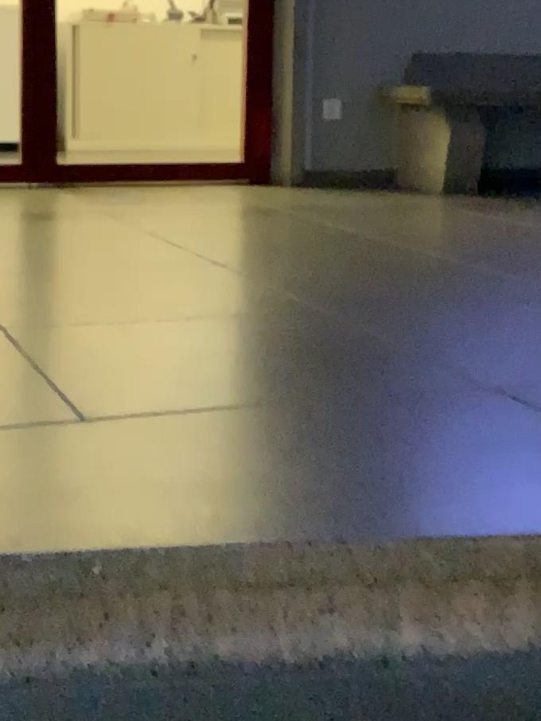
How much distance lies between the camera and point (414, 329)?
2702 mm

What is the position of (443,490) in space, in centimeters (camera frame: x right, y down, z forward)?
(23, 17, 171)

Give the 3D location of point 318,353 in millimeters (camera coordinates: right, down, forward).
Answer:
(91, -15, 2466)

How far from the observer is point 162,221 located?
14.6ft

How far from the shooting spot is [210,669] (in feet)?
5.09

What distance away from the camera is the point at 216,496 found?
1665 millimetres

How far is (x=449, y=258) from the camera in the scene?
3.66 metres

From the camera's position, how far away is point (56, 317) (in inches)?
107

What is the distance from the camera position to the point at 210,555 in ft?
4.98

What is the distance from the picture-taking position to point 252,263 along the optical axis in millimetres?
3512

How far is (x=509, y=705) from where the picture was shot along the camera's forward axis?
1.53m
